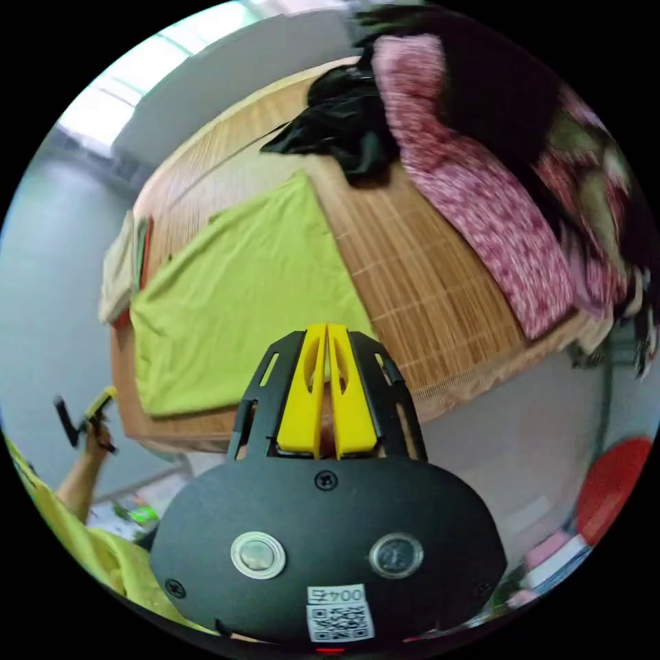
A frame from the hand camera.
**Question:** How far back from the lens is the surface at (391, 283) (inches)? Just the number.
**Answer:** 8.5

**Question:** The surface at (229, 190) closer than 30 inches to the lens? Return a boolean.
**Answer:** True

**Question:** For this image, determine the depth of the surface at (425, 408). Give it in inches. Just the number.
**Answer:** 8.5

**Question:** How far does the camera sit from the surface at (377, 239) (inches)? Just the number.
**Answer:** 8.9

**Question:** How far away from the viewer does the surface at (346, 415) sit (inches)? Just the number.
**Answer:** 2.7

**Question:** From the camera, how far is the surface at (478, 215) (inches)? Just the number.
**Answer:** 6.4

